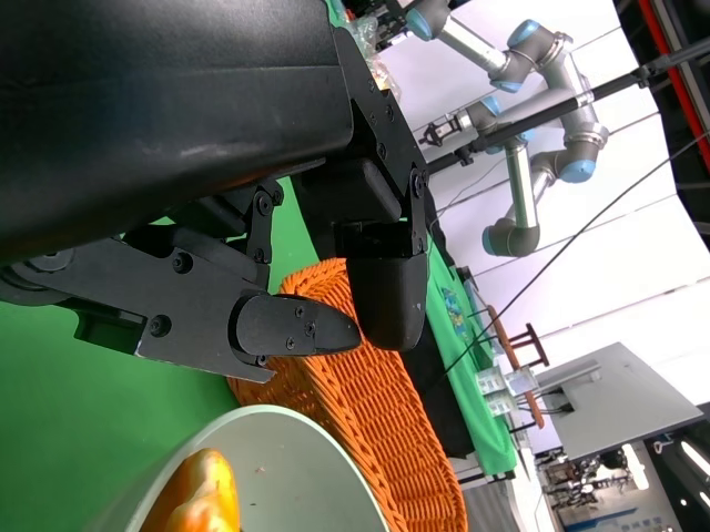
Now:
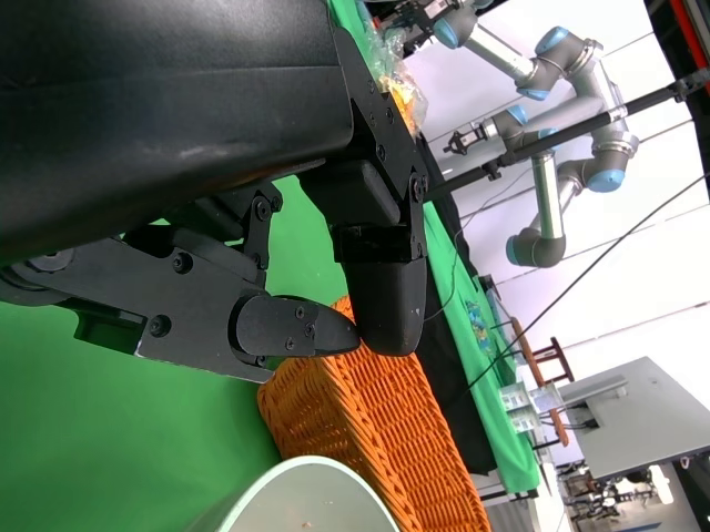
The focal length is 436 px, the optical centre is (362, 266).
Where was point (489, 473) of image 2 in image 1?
[467, 457]
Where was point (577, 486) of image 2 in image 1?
[557, 475]
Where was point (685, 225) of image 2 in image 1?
[653, 214]
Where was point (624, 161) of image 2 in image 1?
[594, 152]
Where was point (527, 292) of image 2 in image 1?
[503, 281]
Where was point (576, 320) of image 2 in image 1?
[550, 307]
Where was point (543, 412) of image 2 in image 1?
[518, 395]
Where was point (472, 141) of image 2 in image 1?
[446, 132]
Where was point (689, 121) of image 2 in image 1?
[656, 113]
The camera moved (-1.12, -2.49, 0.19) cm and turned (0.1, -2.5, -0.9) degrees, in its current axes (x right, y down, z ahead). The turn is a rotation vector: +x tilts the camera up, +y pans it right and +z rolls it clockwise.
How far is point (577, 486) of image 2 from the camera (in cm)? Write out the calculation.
Match in image 1: (557, 475)
Lens distortion: small
Without the rotation = (557, 475) rotated by (-0.1, 2.5, 0.9) degrees = (577, 484)
Parallax in y = 484 - 486 = -2 px, too small to triangulate
Depth: about 441.4 cm
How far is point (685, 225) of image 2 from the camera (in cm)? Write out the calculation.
Match in image 1: (653, 214)
Lens distortion: small
Without the rotation = (653, 214) rotated by (-0.1, 2.5, 0.9) degrees = (682, 218)
Parallax in y = 218 - 225 = -7 px, too small to triangulate
Depth: about 169.6 cm
